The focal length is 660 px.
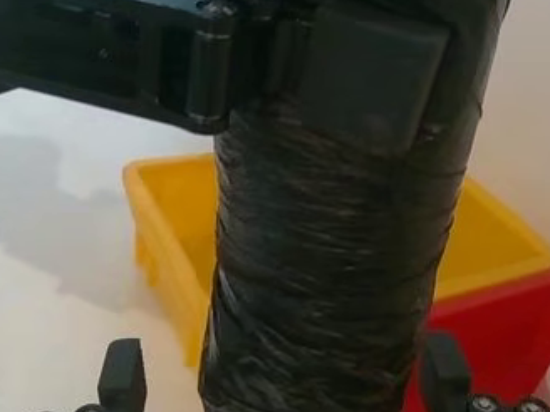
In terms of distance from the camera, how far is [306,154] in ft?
0.40

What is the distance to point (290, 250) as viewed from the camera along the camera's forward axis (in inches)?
4.58

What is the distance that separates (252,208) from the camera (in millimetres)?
117

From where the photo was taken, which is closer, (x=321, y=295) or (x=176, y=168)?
(x=321, y=295)

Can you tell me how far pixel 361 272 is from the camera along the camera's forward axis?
4.58 inches

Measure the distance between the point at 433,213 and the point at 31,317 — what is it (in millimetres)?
320

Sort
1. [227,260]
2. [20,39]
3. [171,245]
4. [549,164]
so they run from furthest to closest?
[549,164] > [171,245] > [227,260] > [20,39]

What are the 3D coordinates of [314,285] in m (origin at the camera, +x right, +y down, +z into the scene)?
(0.007, 0.014, 0.119)

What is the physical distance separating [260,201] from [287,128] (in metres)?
0.01

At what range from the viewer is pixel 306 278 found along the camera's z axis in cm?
11.9

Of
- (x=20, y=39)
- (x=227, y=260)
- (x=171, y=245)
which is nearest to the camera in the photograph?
(x=20, y=39)

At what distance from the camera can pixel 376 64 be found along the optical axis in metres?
0.10

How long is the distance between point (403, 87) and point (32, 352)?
313 millimetres

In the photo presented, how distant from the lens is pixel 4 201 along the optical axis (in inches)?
17.78

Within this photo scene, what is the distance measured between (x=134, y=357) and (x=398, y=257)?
68mm

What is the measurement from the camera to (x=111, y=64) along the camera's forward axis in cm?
10.6

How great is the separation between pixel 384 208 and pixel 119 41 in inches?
2.23

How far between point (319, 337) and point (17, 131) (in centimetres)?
45.6

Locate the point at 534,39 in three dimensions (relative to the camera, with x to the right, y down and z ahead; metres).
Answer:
(0.199, -0.128, 0.511)

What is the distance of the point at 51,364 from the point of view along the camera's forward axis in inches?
14.03

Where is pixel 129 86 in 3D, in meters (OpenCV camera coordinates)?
(-0.024, -0.019, 0.106)

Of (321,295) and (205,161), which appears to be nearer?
(321,295)

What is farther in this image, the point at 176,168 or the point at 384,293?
the point at 176,168
